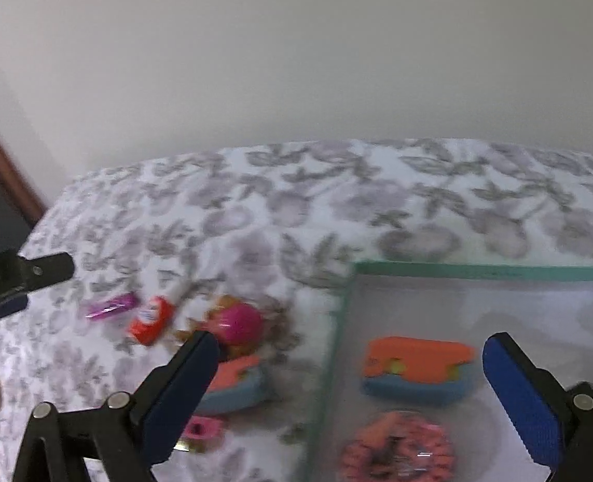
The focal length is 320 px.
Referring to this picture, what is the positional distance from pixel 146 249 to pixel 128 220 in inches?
4.10

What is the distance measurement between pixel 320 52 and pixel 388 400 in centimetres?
36.6

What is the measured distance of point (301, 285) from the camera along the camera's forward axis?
275 mm

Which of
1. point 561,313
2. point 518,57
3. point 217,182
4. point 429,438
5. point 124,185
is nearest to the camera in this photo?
point 429,438

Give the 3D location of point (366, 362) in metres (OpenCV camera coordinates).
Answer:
(0.043, 0.078, 0.192)

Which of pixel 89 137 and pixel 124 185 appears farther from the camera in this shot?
pixel 89 137

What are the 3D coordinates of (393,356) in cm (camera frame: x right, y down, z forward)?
(6.0, 7.4, 18.8)

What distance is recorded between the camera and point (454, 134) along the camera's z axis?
341mm

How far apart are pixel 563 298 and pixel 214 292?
30.9cm

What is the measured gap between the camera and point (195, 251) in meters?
0.349

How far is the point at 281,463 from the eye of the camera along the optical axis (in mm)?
185

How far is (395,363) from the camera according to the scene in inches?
7.30

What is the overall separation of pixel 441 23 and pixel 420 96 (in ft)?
0.313

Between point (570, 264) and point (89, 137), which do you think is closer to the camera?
point (570, 264)

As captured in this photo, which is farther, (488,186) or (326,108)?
(326,108)

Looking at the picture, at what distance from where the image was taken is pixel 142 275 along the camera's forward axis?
35.6cm

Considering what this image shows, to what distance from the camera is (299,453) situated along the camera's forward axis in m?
0.186

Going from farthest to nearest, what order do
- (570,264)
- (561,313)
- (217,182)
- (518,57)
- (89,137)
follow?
(89,137) → (217,182) → (518,57) → (570,264) → (561,313)

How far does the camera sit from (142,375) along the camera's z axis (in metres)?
0.267

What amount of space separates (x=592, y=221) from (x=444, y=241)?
160 millimetres

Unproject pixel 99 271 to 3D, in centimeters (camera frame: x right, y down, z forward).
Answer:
(-28.5, 4.3, 39.4)

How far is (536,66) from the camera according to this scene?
23.7 cm

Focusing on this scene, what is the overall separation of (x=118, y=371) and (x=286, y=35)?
42.3 centimetres
